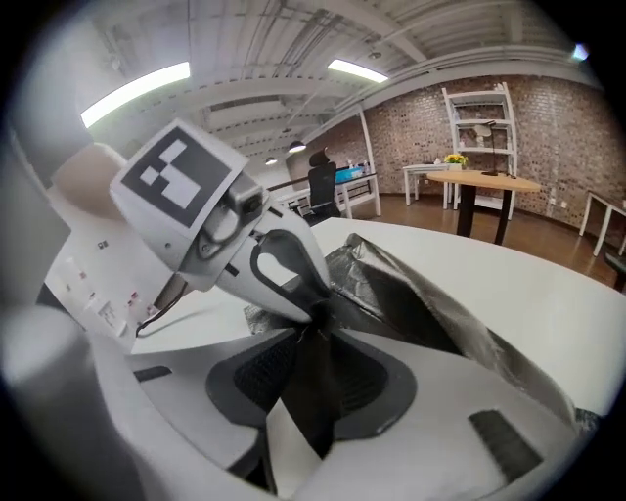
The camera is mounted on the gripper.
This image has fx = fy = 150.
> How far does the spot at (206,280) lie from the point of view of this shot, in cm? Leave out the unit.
9.8
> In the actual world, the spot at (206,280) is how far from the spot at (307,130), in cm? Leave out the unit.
614.5
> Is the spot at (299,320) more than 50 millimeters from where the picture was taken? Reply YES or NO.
YES.
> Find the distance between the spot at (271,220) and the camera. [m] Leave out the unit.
0.137
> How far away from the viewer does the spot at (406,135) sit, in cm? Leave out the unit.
238.7
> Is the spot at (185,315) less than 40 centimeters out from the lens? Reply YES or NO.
YES.
